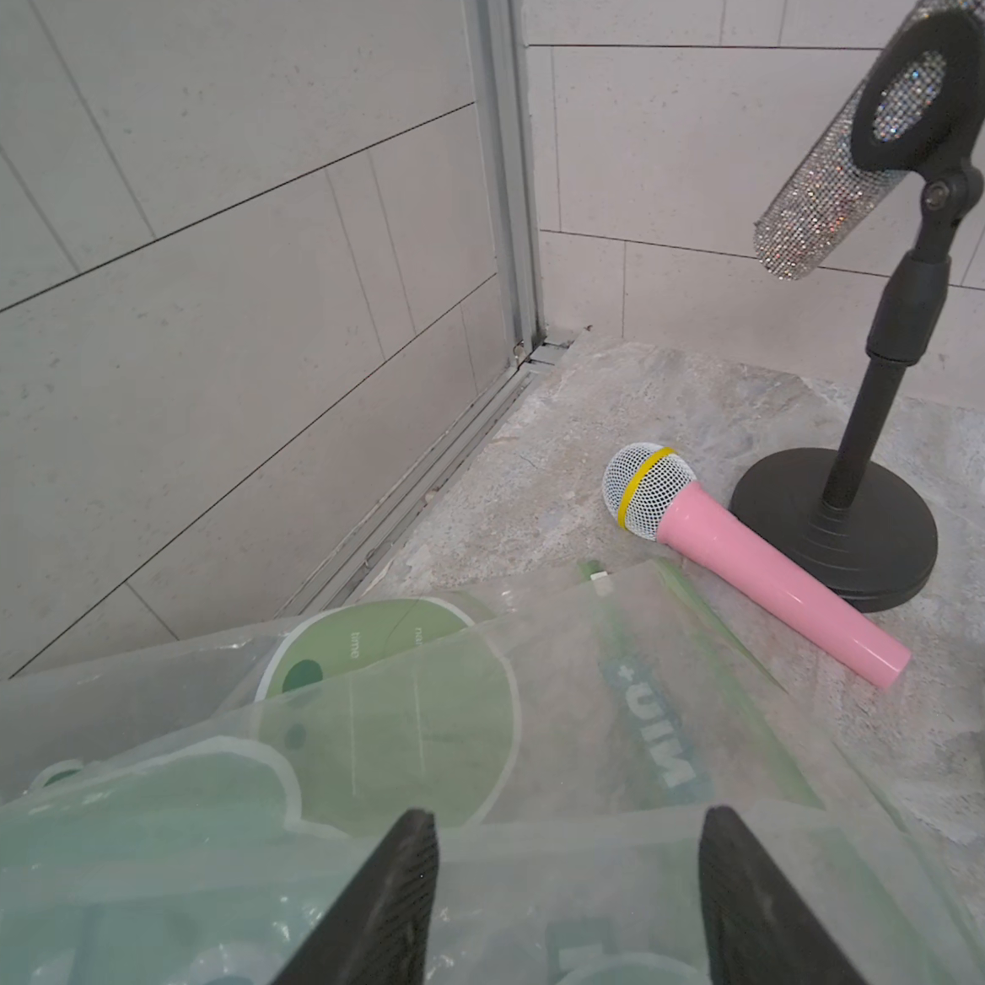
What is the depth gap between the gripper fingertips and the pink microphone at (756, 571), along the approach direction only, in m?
The pink microphone at (756, 571): 0.177 metres.

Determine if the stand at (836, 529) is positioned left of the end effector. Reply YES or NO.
NO

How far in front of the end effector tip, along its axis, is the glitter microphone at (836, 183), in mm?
Approximately 212 millimetres.

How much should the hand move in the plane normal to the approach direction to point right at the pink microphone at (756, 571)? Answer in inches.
Move the gripper 3.7 inches right and 2.7 inches down.

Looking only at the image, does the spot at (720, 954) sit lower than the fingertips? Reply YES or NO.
YES.

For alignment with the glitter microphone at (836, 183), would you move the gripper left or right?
Right, as far as I can tell.

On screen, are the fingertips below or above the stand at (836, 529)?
In the photo, the fingertips are below the stand at (836, 529).

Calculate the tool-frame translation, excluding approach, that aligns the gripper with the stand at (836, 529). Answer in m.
The sideways and vertical offset from the gripper's axis to the stand at (836, 529) is 0.146 metres right and 0.064 metres down.

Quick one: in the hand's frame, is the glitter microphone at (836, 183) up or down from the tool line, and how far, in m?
The gripper should go 0.094 metres up.

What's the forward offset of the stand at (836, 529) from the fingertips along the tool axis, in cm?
20.9 centimetres in the pointing direction.

